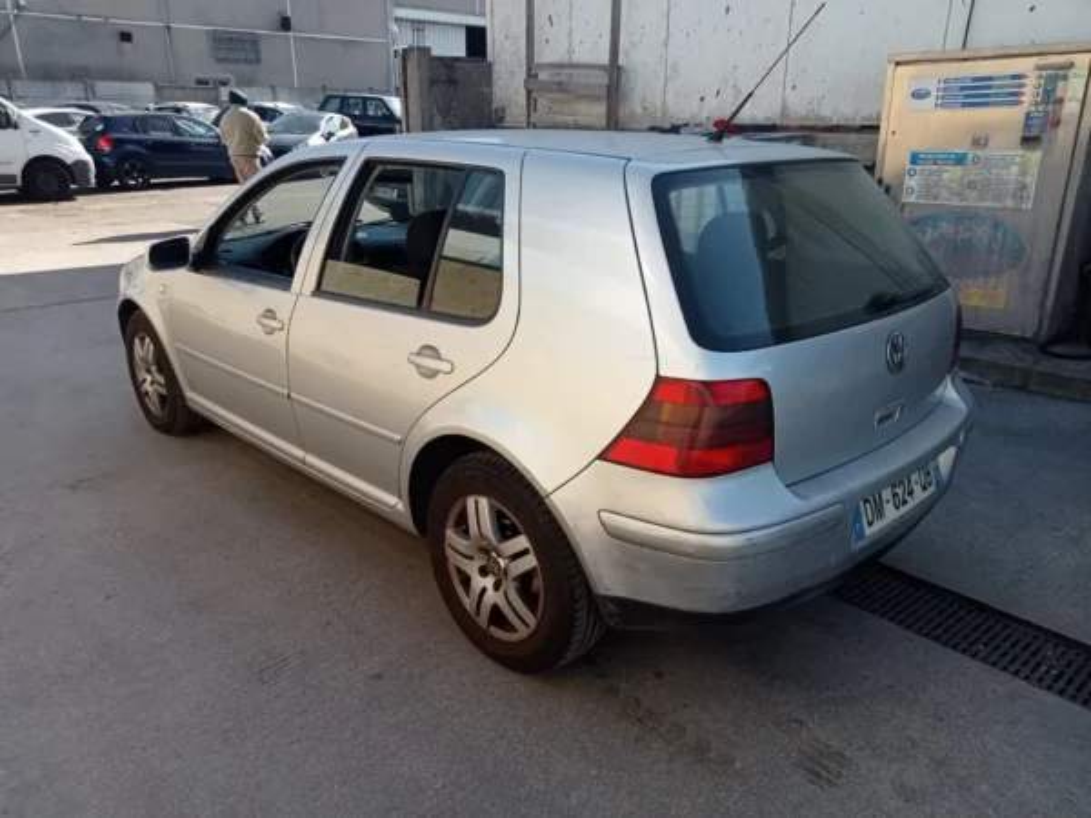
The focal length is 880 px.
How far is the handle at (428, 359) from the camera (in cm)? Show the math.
Edges: (419, 347), (450, 374)
Real size ≈ 11.3 cm
Size in pixels = √((450 − 419)² + (374 − 347)²) = 41 px
Distance = focal length × real size ÷ size in pixels = 880 × 11.3 ÷ 41 = 242.5 cm
